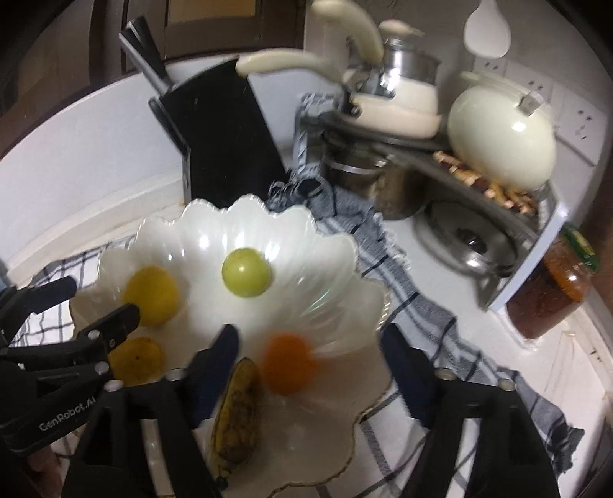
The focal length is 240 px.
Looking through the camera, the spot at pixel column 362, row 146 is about 11.6 in away.
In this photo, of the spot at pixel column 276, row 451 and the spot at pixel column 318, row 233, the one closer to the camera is the spot at pixel column 276, row 451.
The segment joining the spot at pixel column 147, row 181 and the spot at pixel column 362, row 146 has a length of 14.2 in.
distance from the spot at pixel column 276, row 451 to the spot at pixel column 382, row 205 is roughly 13.0 in
